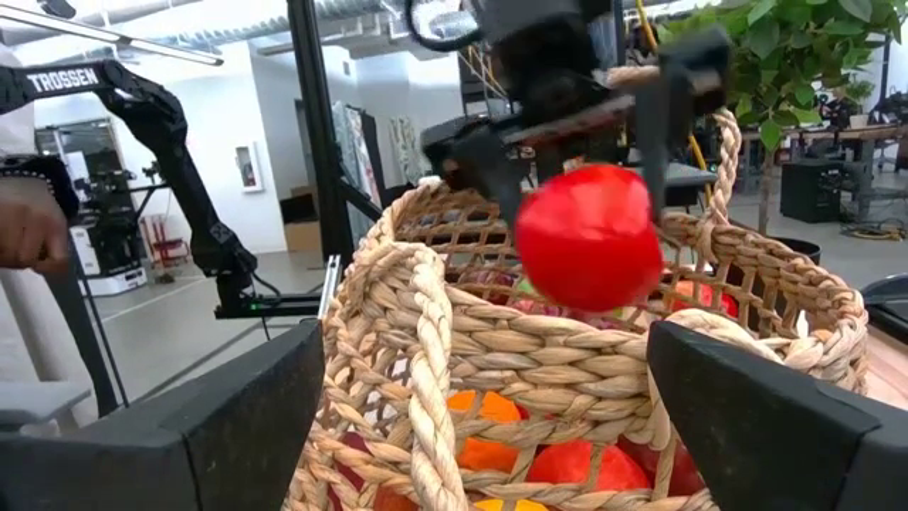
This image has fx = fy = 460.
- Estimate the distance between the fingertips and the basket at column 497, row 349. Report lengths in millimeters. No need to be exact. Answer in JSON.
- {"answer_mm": 53}
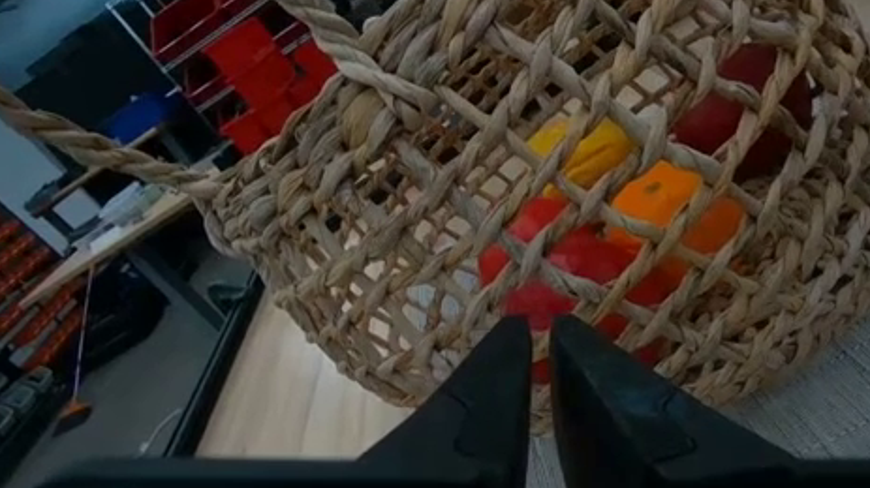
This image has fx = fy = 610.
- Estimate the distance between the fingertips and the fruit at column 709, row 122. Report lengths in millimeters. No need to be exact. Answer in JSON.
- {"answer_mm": 126}
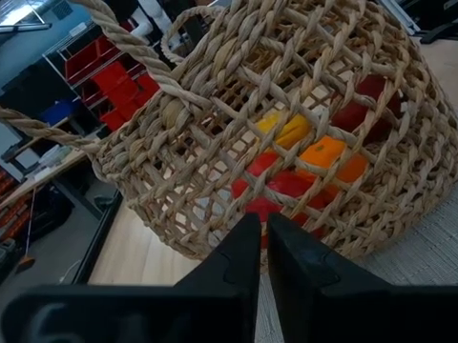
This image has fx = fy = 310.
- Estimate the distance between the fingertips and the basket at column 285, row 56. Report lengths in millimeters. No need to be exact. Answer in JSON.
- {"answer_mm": 120}
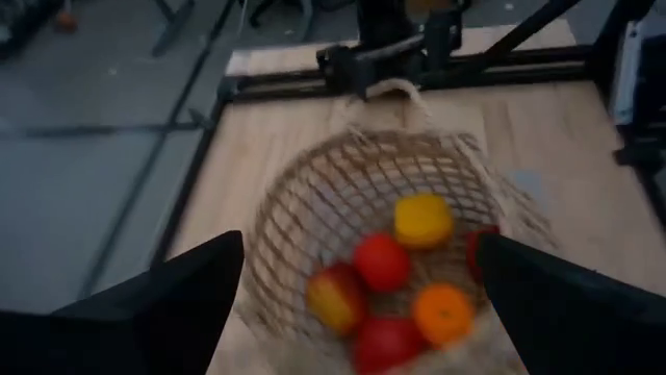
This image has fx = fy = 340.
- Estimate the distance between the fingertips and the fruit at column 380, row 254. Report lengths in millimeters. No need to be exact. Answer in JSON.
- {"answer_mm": 322}
